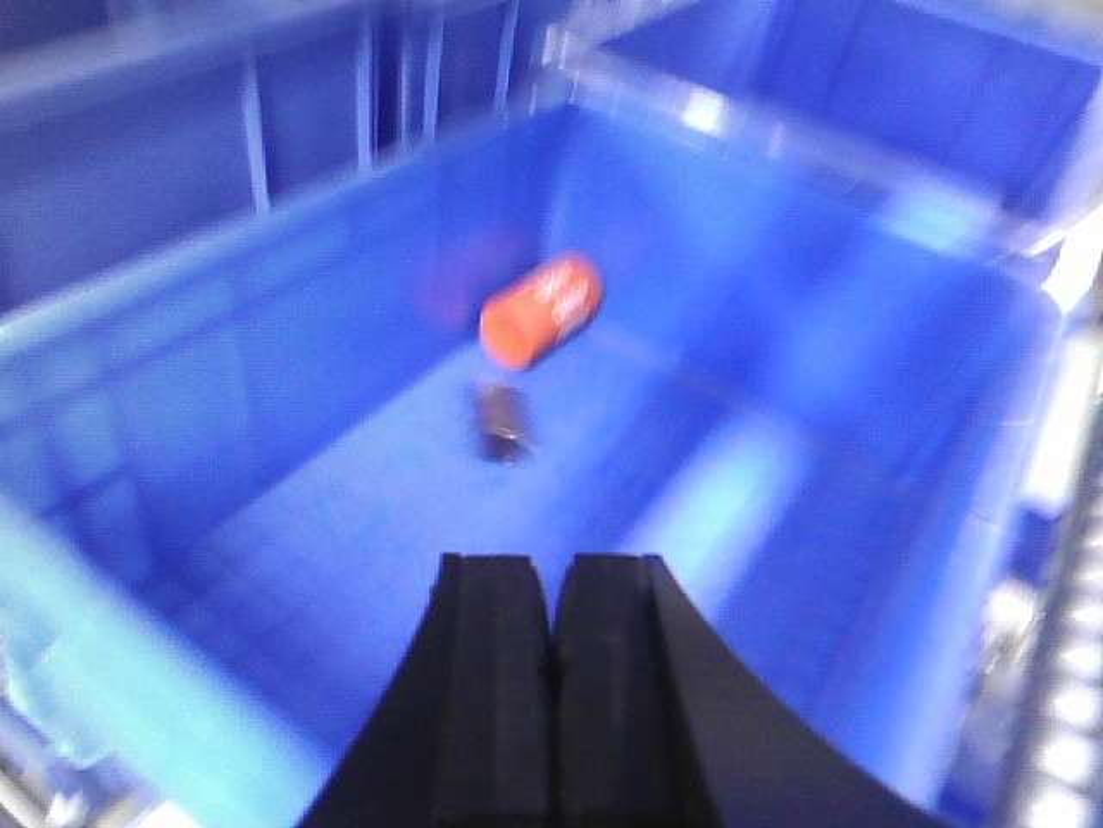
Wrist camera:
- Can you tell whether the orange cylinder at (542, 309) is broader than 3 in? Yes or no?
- no
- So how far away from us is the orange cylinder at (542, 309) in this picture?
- 0.558 m
